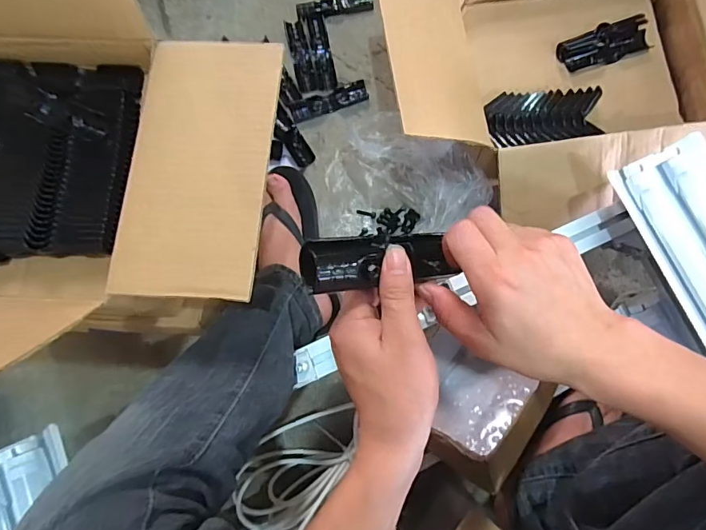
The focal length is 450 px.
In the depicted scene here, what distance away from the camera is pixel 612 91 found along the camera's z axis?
626 millimetres

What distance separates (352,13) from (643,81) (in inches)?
19.19

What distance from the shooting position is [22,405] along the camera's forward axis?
28.33 inches

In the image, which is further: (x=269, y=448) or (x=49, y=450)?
(x=269, y=448)

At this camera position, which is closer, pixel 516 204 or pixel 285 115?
pixel 516 204

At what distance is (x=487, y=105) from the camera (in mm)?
610

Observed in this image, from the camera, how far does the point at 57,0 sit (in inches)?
18.79

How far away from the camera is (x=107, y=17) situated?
18.80 inches

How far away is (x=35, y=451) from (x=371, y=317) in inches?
16.27

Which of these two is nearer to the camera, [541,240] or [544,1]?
[541,240]

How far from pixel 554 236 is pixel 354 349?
152 mm

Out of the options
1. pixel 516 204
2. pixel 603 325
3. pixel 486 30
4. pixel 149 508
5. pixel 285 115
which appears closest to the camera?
pixel 603 325

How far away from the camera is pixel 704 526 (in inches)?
11.82

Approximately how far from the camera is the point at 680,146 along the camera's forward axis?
0.477 metres

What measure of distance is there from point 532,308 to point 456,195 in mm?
420

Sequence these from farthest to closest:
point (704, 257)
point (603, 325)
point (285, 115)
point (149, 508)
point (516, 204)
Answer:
point (285, 115), point (516, 204), point (704, 257), point (149, 508), point (603, 325)

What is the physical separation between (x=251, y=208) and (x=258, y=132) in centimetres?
7.4

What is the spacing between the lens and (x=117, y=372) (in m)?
0.715

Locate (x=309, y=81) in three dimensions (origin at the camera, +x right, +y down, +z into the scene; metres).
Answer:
(-0.069, -0.307, 0.755)

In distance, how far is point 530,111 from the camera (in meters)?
0.604

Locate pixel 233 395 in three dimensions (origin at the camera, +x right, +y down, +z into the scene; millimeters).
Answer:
(-105, 116, 423)

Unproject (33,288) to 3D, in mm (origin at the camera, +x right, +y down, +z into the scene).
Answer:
(-333, 24, 513)

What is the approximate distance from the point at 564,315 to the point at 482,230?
72 mm
